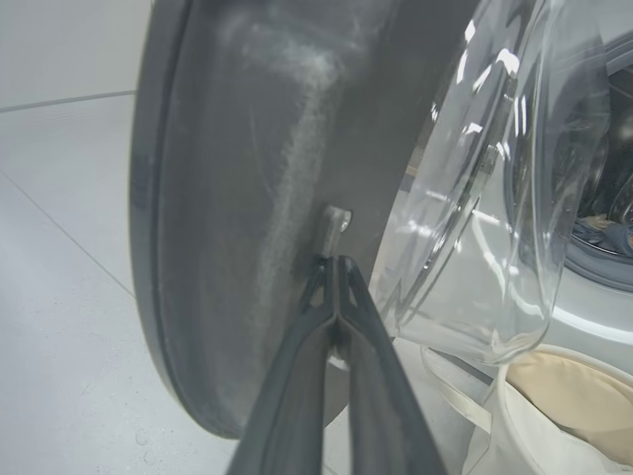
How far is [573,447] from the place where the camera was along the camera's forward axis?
47.7 centimetres

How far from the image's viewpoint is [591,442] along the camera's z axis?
481 mm

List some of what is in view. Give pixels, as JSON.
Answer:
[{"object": "small metal catch", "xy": [335, 225]}]

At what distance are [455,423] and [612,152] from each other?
638 mm

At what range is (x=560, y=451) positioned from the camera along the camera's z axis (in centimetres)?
47.4

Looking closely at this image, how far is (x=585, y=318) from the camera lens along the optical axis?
47.4 cm

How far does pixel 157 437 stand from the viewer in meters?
0.54

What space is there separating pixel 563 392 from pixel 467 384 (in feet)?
0.52

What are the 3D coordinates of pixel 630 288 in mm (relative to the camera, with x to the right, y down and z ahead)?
(451, 75, 416)

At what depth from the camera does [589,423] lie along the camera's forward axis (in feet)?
1.56

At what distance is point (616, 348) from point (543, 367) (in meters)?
0.11

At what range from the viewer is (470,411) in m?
0.40

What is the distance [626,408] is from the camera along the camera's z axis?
44.0 centimetres

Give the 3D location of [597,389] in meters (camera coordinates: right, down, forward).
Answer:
(0.437, 0.239, 0.458)

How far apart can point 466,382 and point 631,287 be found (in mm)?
319
